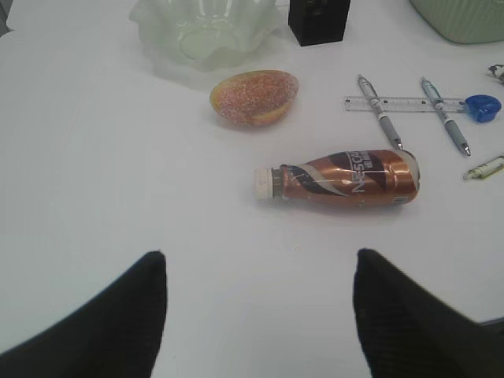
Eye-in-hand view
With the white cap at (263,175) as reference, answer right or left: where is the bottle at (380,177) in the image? Right
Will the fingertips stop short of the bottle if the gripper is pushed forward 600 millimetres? No
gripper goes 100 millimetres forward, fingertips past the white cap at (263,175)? No
